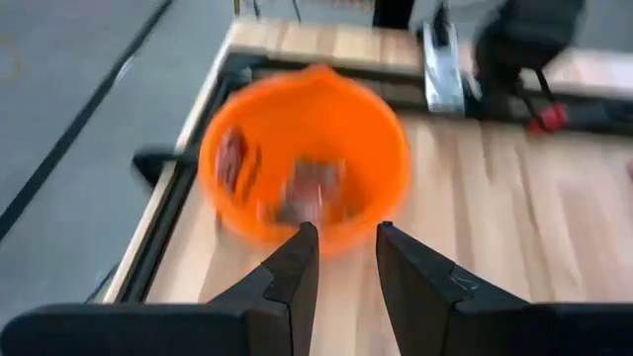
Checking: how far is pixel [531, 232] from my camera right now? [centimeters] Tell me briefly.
The depth is 36.3 centimetres.
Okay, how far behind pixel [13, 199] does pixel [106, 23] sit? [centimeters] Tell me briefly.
Just about 63.4 centimetres.
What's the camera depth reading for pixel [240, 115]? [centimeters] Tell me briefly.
Around 28.8 centimetres.
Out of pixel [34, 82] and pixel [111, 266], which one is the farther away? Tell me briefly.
Pixel [34, 82] is further.
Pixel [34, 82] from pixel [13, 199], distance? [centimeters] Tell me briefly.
Somewhere around 74.5 centimetres.
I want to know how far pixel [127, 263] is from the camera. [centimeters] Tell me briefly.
32.9 centimetres.
